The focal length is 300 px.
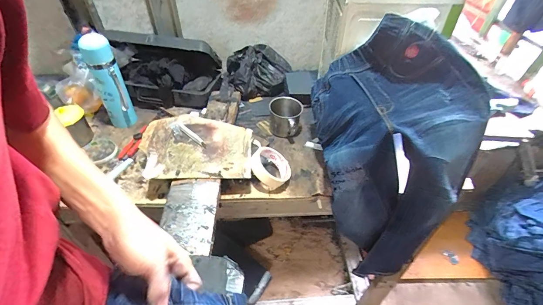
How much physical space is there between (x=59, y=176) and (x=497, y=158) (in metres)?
1.79

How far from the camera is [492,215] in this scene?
141.9 cm

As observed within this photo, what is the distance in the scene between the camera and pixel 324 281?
4.337ft

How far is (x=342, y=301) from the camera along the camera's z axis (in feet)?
4.08

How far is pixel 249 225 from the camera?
148.7 cm

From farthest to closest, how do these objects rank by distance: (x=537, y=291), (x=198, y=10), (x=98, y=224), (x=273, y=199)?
1. (x=537, y=291)
2. (x=198, y=10)
3. (x=273, y=199)
4. (x=98, y=224)

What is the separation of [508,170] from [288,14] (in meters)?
1.40

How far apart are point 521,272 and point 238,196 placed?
4.476 feet

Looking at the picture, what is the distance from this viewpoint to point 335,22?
2.284ft

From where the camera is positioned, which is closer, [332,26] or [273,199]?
[273,199]

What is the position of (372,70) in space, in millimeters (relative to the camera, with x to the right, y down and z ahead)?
(202, -164, 596)

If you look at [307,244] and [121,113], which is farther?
[307,244]

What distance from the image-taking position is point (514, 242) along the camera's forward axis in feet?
4.25

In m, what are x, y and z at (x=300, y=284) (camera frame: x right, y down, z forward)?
(0.128, 0.584, 1.321)

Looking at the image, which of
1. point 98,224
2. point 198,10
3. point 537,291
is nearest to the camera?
point 98,224

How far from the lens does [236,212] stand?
0.68 m

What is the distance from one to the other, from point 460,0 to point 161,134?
2.223ft

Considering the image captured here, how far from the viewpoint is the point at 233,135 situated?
0.70 m

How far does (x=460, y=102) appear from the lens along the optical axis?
0.54 metres

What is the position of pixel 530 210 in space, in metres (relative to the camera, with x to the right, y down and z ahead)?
(1.175, 0.264, 1.357)

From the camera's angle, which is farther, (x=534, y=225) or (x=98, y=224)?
(x=534, y=225)

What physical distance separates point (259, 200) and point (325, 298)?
2.755 feet

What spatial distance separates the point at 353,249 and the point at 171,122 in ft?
3.55
